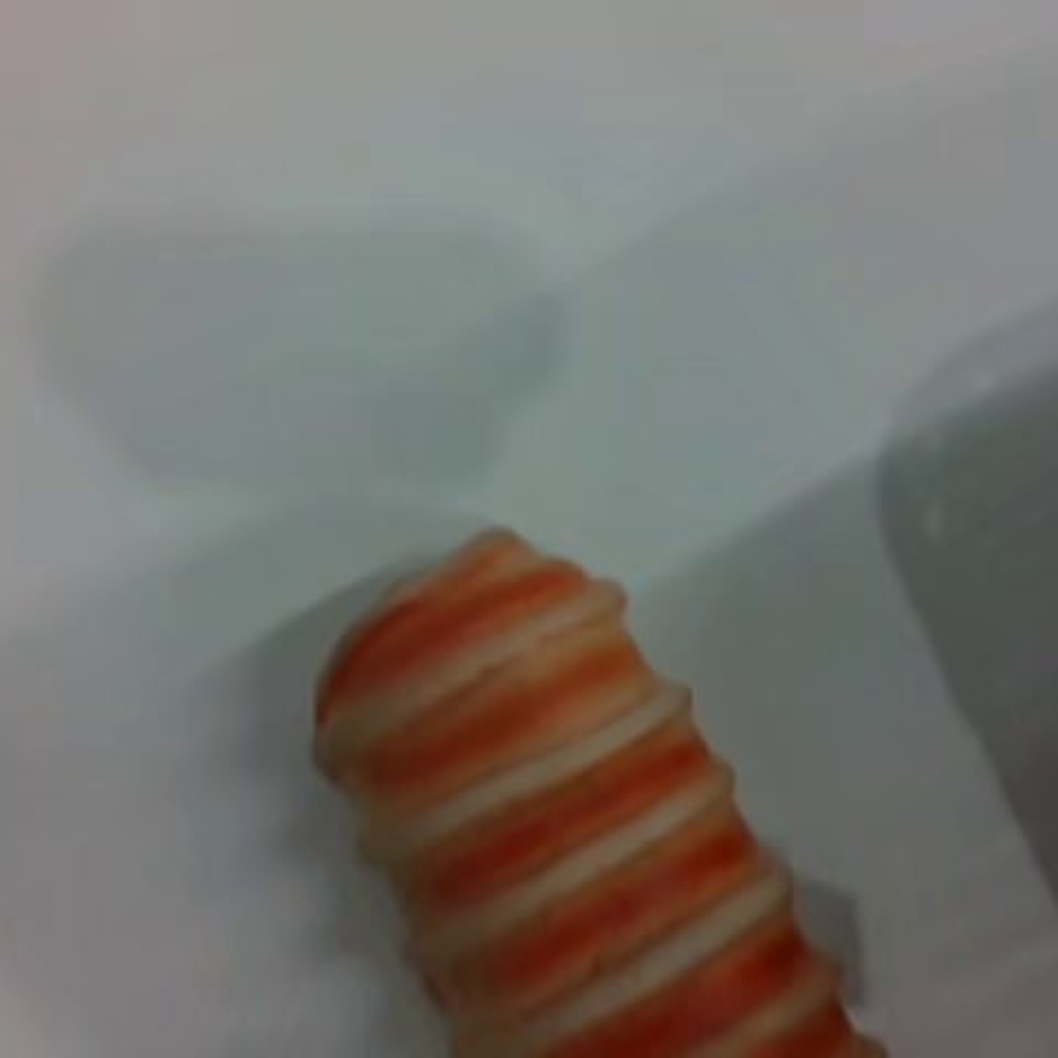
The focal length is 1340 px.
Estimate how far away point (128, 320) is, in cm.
28.4
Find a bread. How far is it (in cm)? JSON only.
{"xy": [563, 838], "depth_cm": 21.0}
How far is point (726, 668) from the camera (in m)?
0.264
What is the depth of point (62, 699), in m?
0.266
